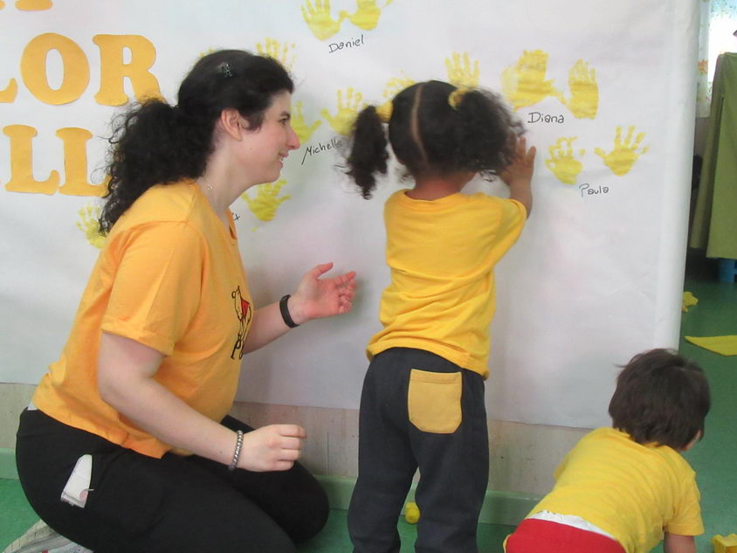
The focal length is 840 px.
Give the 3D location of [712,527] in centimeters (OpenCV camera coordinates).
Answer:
(68, 50, 165)

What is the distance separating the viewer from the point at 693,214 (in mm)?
4106

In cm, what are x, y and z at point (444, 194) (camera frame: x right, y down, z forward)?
(12, -13, 137)

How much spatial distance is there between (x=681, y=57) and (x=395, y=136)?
0.51 meters

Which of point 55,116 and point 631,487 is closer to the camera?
point 631,487

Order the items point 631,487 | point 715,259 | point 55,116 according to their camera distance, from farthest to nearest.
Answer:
1. point 715,259
2. point 55,116
3. point 631,487

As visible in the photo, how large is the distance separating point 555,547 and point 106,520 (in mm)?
719

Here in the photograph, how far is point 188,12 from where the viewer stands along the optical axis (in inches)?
64.3

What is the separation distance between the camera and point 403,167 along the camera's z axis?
149 centimetres

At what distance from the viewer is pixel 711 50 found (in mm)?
5059

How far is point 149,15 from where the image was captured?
5.42 feet

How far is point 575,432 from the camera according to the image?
1.61 meters

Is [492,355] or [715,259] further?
[715,259]

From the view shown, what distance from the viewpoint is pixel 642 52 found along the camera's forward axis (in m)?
1.43

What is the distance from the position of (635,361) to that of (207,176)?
0.77 metres

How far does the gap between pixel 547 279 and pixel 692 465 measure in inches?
28.6

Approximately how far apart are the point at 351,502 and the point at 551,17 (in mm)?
912

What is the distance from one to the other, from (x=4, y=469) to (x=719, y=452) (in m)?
1.67

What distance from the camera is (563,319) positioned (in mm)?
1558

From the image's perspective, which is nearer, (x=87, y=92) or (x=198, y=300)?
(x=198, y=300)

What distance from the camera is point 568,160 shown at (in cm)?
149

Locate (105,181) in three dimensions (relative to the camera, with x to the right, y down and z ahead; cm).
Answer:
(-53, -19, 171)

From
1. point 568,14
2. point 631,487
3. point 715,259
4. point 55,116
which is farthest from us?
point 715,259
